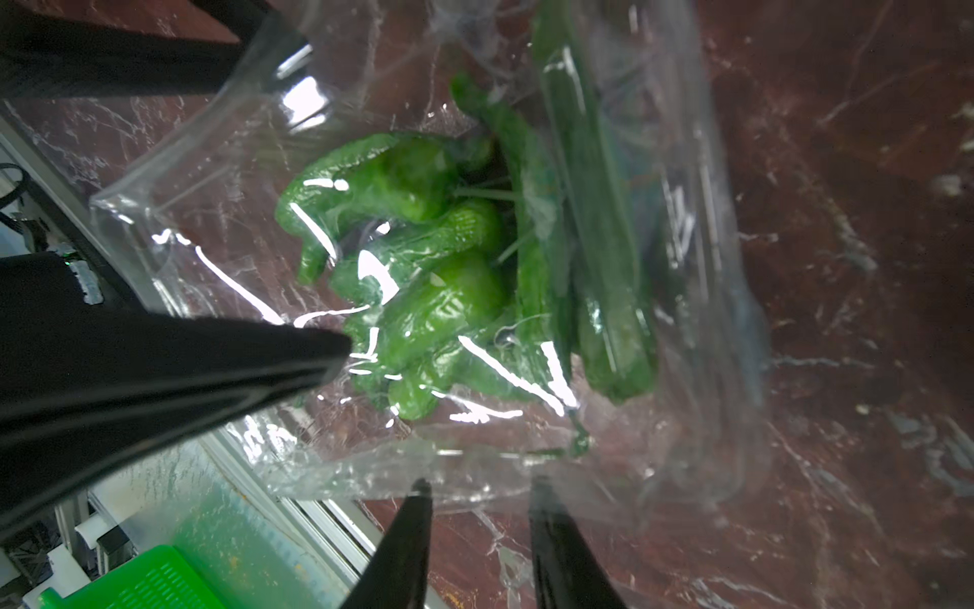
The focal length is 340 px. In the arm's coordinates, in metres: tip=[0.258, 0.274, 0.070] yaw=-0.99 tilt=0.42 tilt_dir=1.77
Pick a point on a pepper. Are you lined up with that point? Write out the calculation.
Pepper: at (370, 275)
Where the gripper would land: (535, 382)
Error right in the image ≈ -0.055 m
Error up in the image ≈ 0.047 m
Image right, in the arm's axes = (cos(yaw), sin(yaw)) = (cos(-0.99), sin(-0.99)) = (0.549, -0.836)
Image up, in the arm's axes = (-sin(yaw), cos(yaw)) = (0.836, 0.549)
Move = error right × image right + error up × image up = -0.055 × (0.549, -0.836) + 0.047 × (0.836, 0.549) = (0.009, 0.072) m
Goal = tip + move = (0.258, 0.274) + (0.009, 0.072) = (0.267, 0.346) m
Distance to move = √(0.009² + 0.072²) = 0.073 m
Lined up (within 0.02 m)? 0.073 ≥ 0.02, so no
